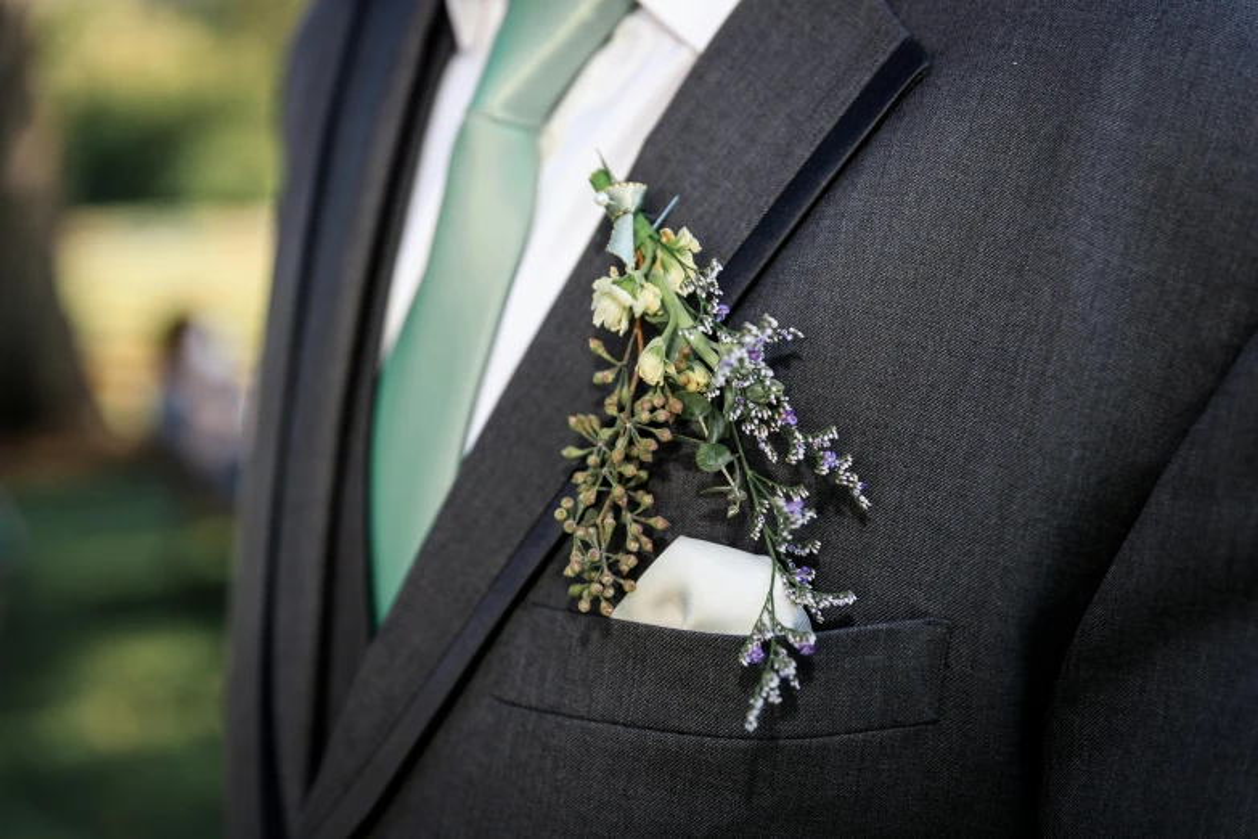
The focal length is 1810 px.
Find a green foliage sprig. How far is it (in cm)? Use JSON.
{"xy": [718, 437], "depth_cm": 43.4}
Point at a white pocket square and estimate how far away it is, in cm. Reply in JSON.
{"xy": [707, 590], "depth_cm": 44.4}
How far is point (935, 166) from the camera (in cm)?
44.3
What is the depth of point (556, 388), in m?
0.470
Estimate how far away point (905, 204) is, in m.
0.444
